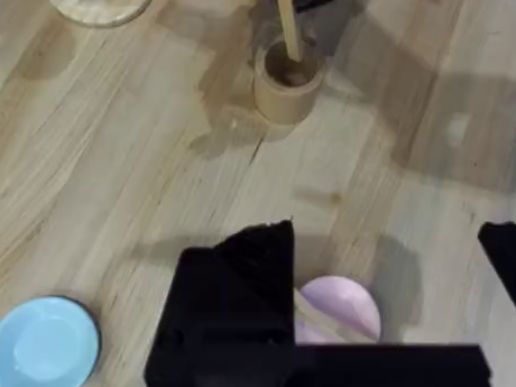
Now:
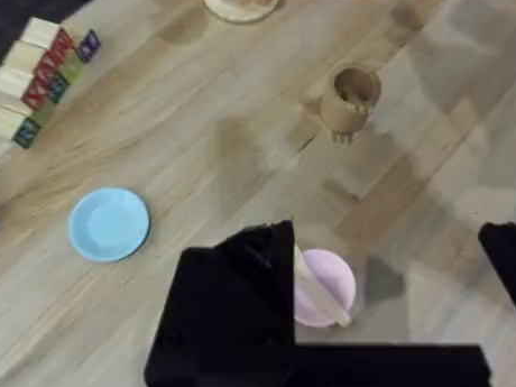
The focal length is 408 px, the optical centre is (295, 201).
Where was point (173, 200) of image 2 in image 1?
[116, 283]
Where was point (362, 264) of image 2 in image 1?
[371, 274]
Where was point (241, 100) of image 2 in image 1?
[155, 124]
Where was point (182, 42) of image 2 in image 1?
[49, 73]
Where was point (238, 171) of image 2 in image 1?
[184, 216]
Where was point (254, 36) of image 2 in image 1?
[140, 35]
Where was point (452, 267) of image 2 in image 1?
[471, 237]
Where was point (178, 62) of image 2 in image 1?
[55, 102]
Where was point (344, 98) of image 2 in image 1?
[283, 80]
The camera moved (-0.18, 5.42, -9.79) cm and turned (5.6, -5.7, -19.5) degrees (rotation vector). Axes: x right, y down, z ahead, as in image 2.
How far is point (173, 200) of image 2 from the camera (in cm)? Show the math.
Same point in image 1: (116, 283)
Lens distortion: small
Corrected for the turn = (116, 283) rotated by (-5.6, 5.7, 19.5) degrees = (136, 264)
Disparity in y = 264 - 200 = 64 px
Pixels from centre = 264 - 201 = 63 px
Depth = (focal length * move down - pixels from centre * move ahead) / disparity = (408 * 5.42 - 63 * (-9.79)) / 64 = (2211.36 - (-616.77)) / 64 = 2828.13 / 64 = 44.2 cm
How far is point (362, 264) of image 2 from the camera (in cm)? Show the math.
Same point in image 1: (371, 274)
Lens distortion: small
Corrected for the turn = (371, 274) rotated by (-5.6, 5.7, 19.5) degrees = (378, 347)
Disparity in y = 347 - 264 = 83 px
Pixels from centre = 347 - 201 = 146 px
Depth = (focal length * move down - pixels from centre * move ahead) / disparity = (408 * 5.42 - 146 * (-9.79)) / 83 = (2211.36 - (-1429.34)) / 83 = 3640.7 / 83 = 43.9 cm
